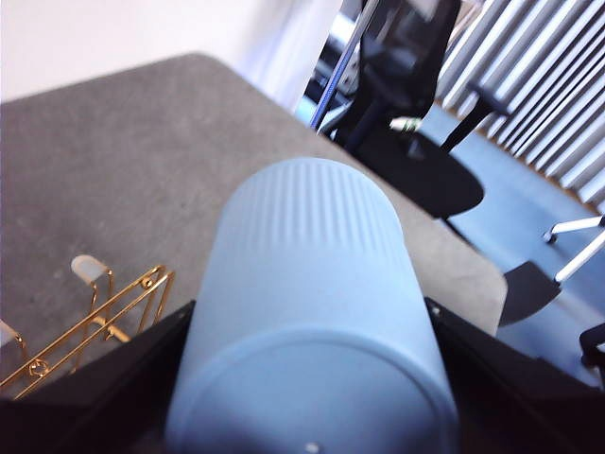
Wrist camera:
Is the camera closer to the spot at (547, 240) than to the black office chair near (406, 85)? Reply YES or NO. NO.
